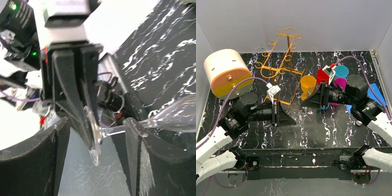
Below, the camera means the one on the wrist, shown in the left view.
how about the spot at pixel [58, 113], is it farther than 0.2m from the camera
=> yes
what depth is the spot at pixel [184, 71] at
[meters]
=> 0.472m
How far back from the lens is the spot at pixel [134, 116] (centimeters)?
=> 55.3cm
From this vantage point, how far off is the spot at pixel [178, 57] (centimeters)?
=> 50.2cm
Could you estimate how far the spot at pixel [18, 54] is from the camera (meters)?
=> 0.306m
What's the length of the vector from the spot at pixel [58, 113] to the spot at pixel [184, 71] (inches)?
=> 14.8in
